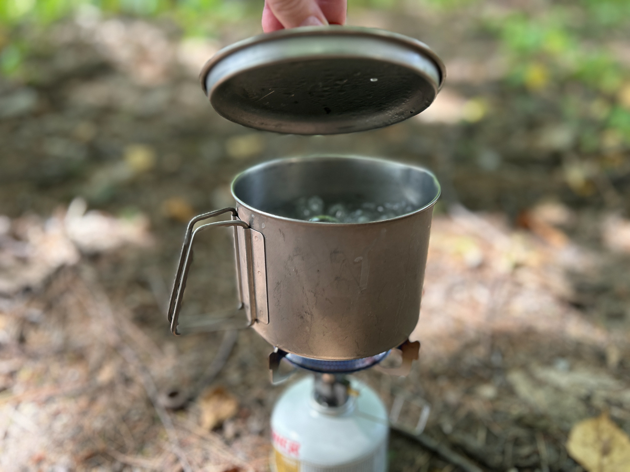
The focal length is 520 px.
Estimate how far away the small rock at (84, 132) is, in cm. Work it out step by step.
Edge pixels: (76, 125), (94, 137)
Actual size ~ 3.9 cm
Apparent size = sqrt((94 - 76)**2 + (137 - 125)**2) = 22 px
Depth = focal length * actual size / apparent size = 520 * 3.9 / 22 = 92.2 cm
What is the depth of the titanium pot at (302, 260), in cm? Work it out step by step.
Edge pixels: (179, 257), (427, 257)
Actual size ~ 14.2 cm
Apparent size = 427 - 179 = 248 px
Depth = focal length * actual size / apparent size = 520 * 14.2 / 248 = 29.8 cm
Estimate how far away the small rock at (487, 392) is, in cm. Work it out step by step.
Edge pixels: (476, 391), (497, 391)
Actual size ~ 2.0 cm
Apparent size = 497 - 476 = 21 px
Depth = focal length * actual size / apparent size = 520 * 2.0 / 21 = 49.5 cm
